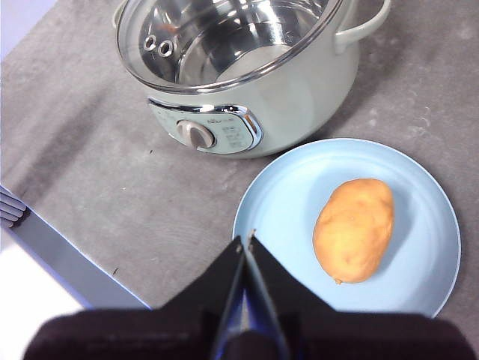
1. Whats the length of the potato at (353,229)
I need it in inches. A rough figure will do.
4 in
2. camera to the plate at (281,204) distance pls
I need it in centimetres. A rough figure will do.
36 cm
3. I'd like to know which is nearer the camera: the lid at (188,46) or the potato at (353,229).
The potato
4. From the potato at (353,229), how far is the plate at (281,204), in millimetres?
101 mm
